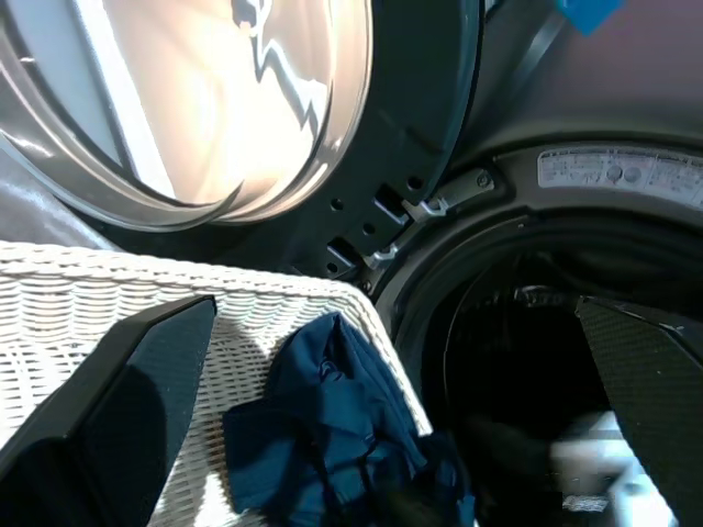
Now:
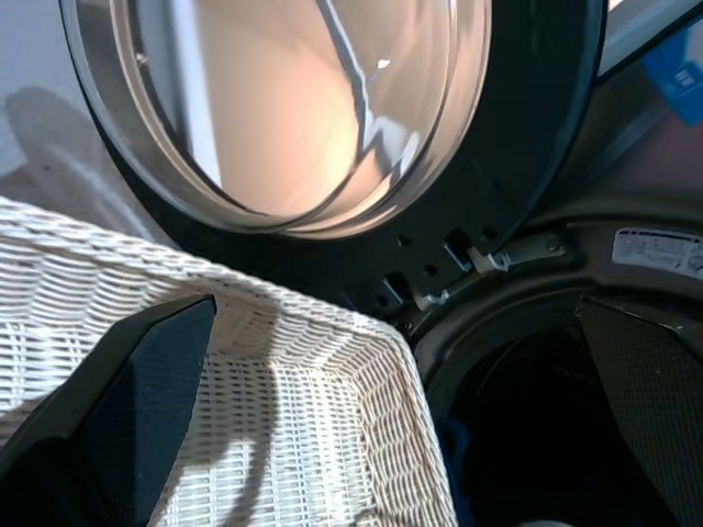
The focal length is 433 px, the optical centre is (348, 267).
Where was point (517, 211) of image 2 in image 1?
[437, 155]
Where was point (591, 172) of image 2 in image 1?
[505, 100]
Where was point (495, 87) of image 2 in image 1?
[385, 32]
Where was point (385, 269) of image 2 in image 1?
[326, 237]
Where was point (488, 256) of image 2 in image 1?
[421, 205]
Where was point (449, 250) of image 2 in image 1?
[382, 207]
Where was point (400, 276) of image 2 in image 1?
[342, 240]
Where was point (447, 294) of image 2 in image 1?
[396, 248]
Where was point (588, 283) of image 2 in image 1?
[522, 212]
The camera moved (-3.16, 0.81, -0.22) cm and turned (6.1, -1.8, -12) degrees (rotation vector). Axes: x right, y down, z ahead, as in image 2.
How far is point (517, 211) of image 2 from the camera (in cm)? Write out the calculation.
Same point in image 1: (437, 155)
Lens distortion: small
With the camera's turn undone = (437, 155) rotated by (-6.1, 1.8, 12) degrees = (466, 224)
Shift in x = 466 - 517 = -51 px
Pixels from centre = 466 - 348 = 118 px
Depth = (focal length * move right - pixels from centre * move ahead) / shift = (433 * (-3.16) - 118 * (-0.22)) / (-51) = (-1368.28 - (-25.96)) / (-51) = -1342.32 / (-51) = 26.3 cm
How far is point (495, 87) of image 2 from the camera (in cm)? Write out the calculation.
Same point in image 1: (385, 32)
Lens distortion: small
With the camera's turn undone = (385, 32) rotated by (-6.1, 1.8, 12) degrees = (438, 101)
Shift in x = 438 - 495 = -57 px
Pixels from centre = 438 - 348 = 90 px
Depth = (focal length * move right - pixels from centre * move ahead) / shift = (433 * (-3.16) - 90 * (-0.22)) / (-57) = (-1368.28 - (-19.8)) / (-57) = -1348.48 / (-57) = 23.7 cm
